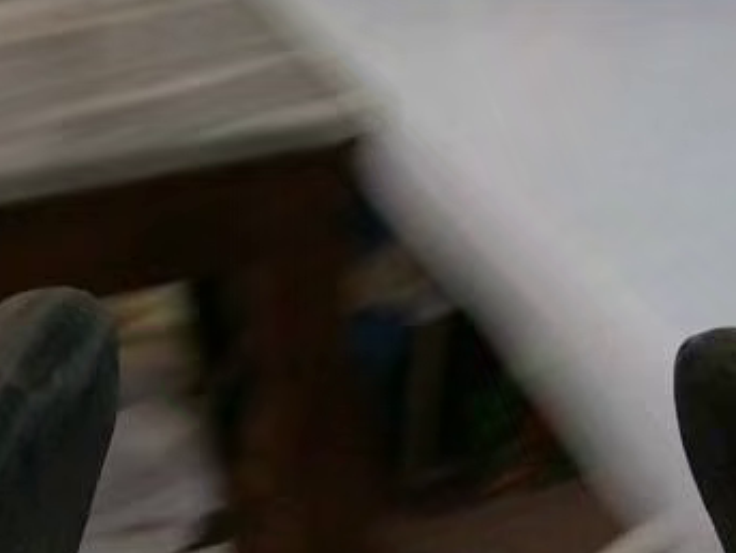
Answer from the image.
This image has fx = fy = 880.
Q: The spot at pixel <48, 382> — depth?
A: 7.8 cm.
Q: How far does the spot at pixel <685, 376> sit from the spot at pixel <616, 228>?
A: 21.2 cm.
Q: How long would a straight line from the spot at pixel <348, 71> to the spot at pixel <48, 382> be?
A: 41.9 cm.
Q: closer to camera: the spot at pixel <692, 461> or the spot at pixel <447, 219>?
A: The spot at pixel <692, 461>.
